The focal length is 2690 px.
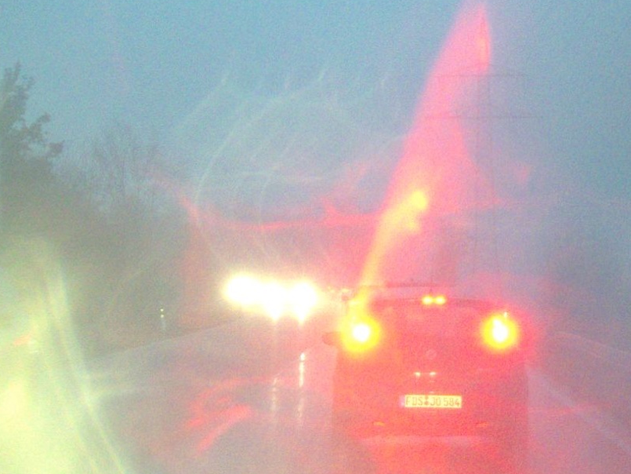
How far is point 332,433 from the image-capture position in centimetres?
2158

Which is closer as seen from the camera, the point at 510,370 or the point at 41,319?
the point at 510,370

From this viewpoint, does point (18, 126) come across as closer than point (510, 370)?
No

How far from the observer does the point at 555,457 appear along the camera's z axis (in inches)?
844

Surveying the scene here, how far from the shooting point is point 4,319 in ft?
76.1

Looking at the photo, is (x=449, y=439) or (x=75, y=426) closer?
(x=449, y=439)

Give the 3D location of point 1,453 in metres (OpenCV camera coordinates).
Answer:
(-2.67, 1.83, 22.93)

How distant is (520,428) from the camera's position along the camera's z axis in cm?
2161

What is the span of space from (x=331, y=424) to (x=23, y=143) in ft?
84.6

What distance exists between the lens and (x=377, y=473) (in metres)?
21.5

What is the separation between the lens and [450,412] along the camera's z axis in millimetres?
21522

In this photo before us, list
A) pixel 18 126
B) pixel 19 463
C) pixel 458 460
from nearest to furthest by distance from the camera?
pixel 458 460 < pixel 19 463 < pixel 18 126

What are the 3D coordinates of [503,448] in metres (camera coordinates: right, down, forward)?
(1.51, 1.69, 21.49)

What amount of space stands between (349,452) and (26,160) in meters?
25.8

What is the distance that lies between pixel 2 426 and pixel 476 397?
4274mm

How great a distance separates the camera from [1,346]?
76.7ft

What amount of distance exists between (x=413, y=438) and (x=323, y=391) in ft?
2.69

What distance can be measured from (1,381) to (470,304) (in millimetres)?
4291

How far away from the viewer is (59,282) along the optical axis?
23.3 meters

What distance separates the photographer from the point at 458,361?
2157 centimetres

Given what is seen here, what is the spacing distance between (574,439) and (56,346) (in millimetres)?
4692

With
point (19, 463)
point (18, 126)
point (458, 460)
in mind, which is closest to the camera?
point (458, 460)

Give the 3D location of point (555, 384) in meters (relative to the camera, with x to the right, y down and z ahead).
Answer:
(1.93, 1.18, 21.57)
